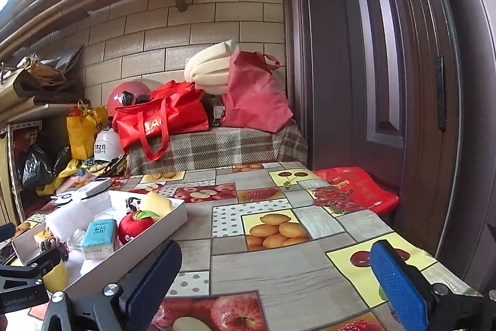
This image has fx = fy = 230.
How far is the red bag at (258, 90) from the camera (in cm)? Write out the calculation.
Actual size ~ 22.2 cm
Opposite edges: (227, 87), (284, 94)
Size in the image = sqrt((284 - 227)**2 + (94 - 87)**2) = 57 px
Distance from the camera = focal length * actual size / size in the image = 230 * 22.2 / 57 = 89.6 cm
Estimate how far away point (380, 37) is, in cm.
62.5
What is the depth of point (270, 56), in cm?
103.7
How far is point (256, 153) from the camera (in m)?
0.856
